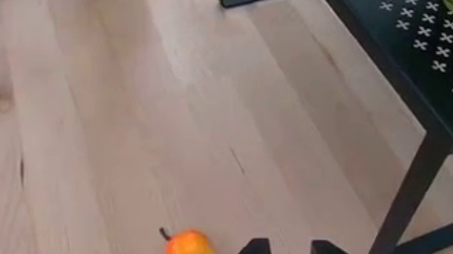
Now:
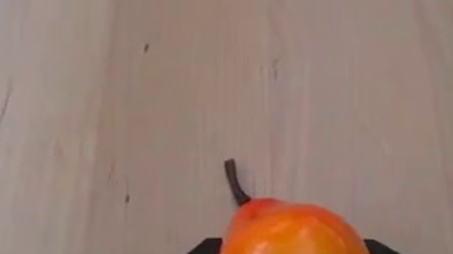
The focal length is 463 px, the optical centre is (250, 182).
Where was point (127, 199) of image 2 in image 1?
out of view
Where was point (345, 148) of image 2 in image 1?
[196, 213]
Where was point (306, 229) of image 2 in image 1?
[185, 238]
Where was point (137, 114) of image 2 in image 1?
[119, 226]
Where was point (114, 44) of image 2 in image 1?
[100, 203]
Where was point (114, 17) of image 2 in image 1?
[96, 193]
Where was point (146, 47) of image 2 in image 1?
[113, 201]
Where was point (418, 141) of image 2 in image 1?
[221, 202]
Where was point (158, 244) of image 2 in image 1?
out of view
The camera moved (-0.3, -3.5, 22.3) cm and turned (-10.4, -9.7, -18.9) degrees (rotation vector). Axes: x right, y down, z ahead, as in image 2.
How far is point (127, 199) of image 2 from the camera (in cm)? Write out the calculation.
Same point in image 1: out of view, so can't triangulate
Estimated depth ≈ 11.8 cm
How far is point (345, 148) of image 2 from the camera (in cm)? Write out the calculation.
Same point in image 1: (196, 213)
Lens distortion: small
With the camera's turn undone = (196, 213) rotated by (10.4, 9.7, 18.9) degrees = (280, 124)
Shift in x = 280 − 345 = -65 px
Pixels from centre = 280 − 250 = 30 px
Depth = (focal length × move right − pixels from centre × move ahead) ÷ shift = (463 × (-0.3) − 30 × 22.3) ÷ (-65) = (-138.9 − 669) ÷ (-65) = -807.9 ÷ (-65) = 12.4 cm
